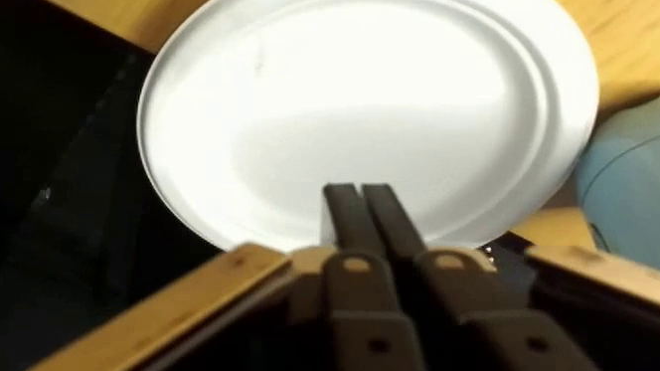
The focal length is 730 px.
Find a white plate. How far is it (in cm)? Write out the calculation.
Location: (385, 65)
Edge pixels: (140, 100), (598, 92)
Apparent span = sqrt((598 - 140)^2 + (100 - 92)^2) = 458 px
Real span ≈ 16.3 cm
Depth = focal length * real span / apparent span = 730 * 16.3 / 458 = 26.0 cm
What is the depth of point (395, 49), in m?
0.258
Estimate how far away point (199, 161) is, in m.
0.295
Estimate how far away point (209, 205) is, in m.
0.311
